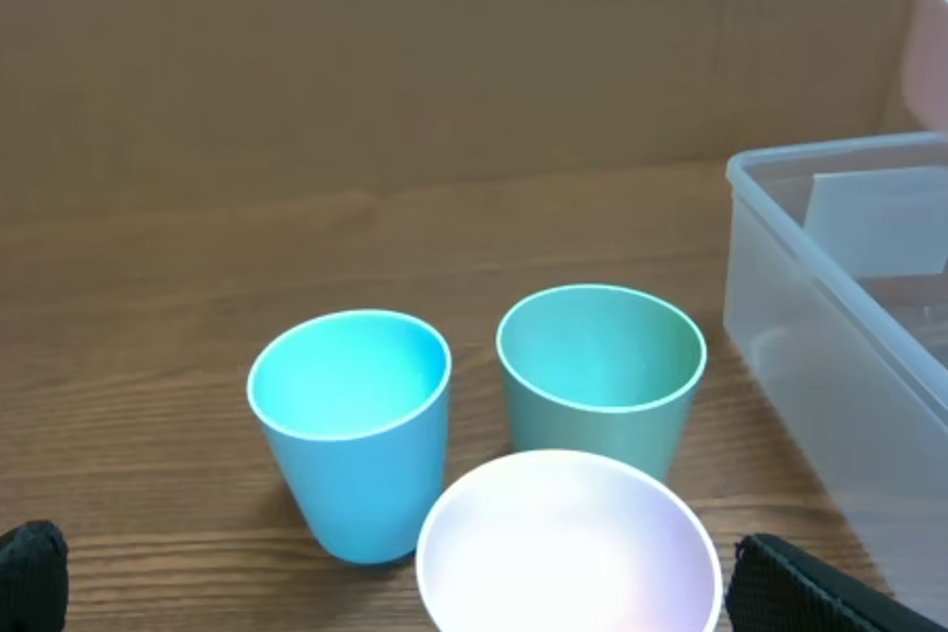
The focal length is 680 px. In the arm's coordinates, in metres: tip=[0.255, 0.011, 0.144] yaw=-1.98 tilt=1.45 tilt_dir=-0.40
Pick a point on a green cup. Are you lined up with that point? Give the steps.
Green cup: pixel (603, 349)
Going straight down, the gripper lands: below the image
Offset right in the image ≈ 0.077 m
Offset up in the image ≈ 0.176 m
Image right, in the arm's axes = (cos(yaw), sin(yaw)) = (cos(-1.98), sin(-1.98)) = (-0.398, -0.917)
Image up, in the arm's axes = (-sin(yaw), cos(yaw)) = (0.917, -0.398)
Move = offset right × image right + offset up × image up = 0.077 × (-0.398, -0.917) + 0.176 × (0.917, -0.398) = (0.131, -0.141) m
New position = tip + move = (0.255, 0.011) + (0.131, -0.141) = (0.386, -0.130) m
Length of the move = √(0.131² + (-0.141)²) = 0.192 m
Lined up (within 0.02 m)? 0.192 ≥ 0.02, so no
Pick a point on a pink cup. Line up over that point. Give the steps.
Pink cup: pixel (565, 555)
Going straight down, the gripper lands: below the image
Offset right in the image ≈ 0.043 m
Offset up in the image ≈ 0.080 m
Image right, in the arm's axes = (cos(yaw), sin(yaw)) = (cos(-1.98), sin(-1.98)) = (-0.398, -0.917)
Image up, in the arm's axes = (-sin(yaw), cos(yaw)) = (0.917, -0.398)
Move = offset right × image right + offset up × image up = 0.043 × (-0.398, -0.917) + 0.080 × (0.917, -0.398) = (0.056, -0.071) m
New position = tip + move = (0.255, 0.011) + (0.056, -0.071) = (0.311, -0.060) m
Length of the move = √(0.056² + (-0.071)²) = 0.090 m
Already lined up (within 0.02 m)? 0.090 ≥ 0.02, so no
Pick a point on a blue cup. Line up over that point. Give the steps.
Blue cup: pixel (348, 376)
Going straight down, the gripper lands: below the image
Offset right in the image ≈ -0.033 m
Offset up in the image ≈ 0.167 m
Image right, in the arm's axes = (cos(yaw), sin(yaw)) = (cos(-1.98), sin(-1.98)) = (-0.398, -0.917)
Image up, in the arm's axes = (-sin(yaw), cos(yaw)) = (0.917, -0.398)
Move = offset right × image right + offset up × image up = -0.033 × (-0.398, -0.917) + 0.167 × (0.917, -0.398) = (0.166, -0.036) m
New position = tip + move = (0.255, 0.011) + (0.166, -0.036) = (0.421, -0.025) m
Length of the move = √(0.166² + (-0.036)²) = 0.170 m
Already lined up (within 0.02 m)? 0.170 ≥ 0.02, so no
